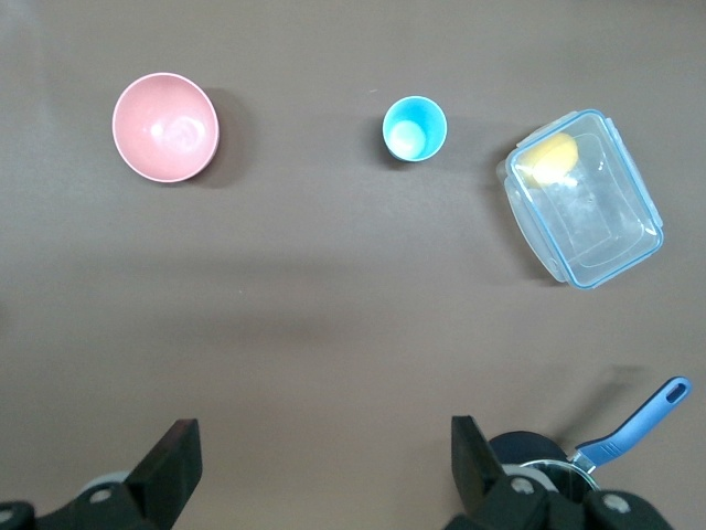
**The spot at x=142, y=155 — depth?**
~56.2 cm

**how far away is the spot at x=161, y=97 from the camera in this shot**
~55.6 cm

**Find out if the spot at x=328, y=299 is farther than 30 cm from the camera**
yes

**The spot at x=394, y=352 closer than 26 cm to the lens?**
no

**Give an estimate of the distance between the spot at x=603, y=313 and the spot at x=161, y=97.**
~68.2 cm

